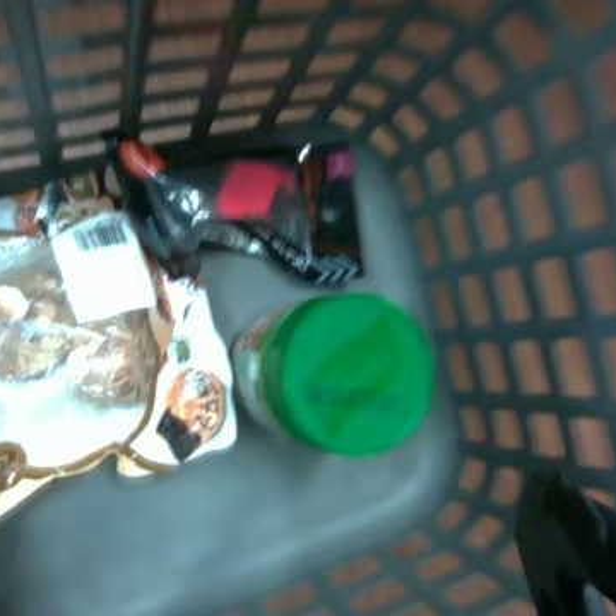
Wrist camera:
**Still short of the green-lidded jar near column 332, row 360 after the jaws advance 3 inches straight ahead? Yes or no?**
yes

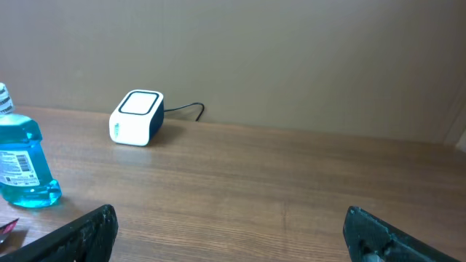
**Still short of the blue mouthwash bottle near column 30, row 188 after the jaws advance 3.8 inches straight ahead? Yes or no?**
yes

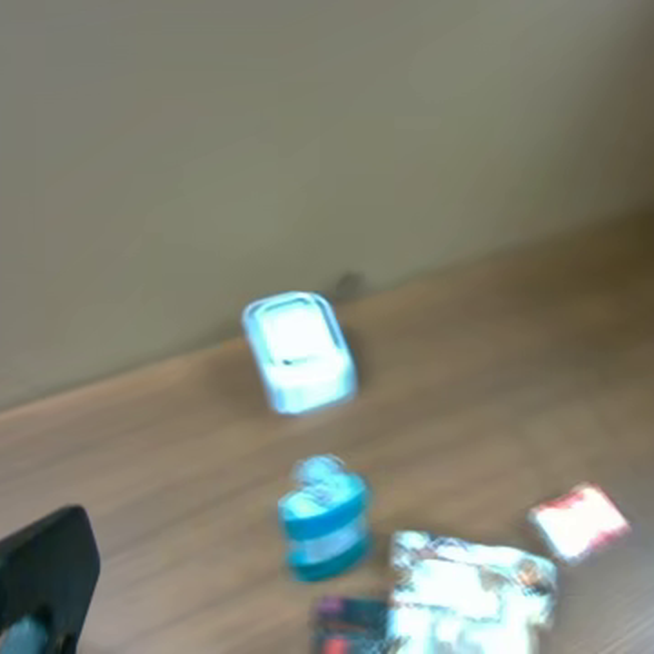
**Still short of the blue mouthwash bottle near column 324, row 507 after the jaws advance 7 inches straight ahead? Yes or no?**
yes

